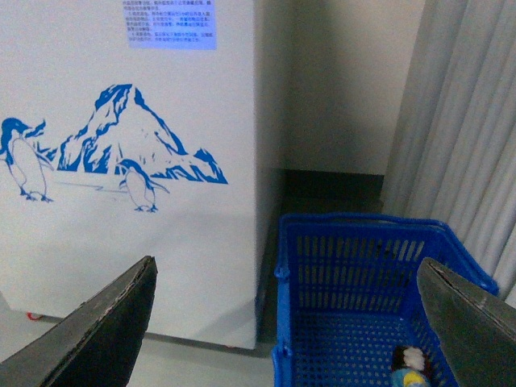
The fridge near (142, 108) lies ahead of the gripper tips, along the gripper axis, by 32.3cm.
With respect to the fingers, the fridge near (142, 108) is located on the left.
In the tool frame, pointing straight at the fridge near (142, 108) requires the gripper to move down.
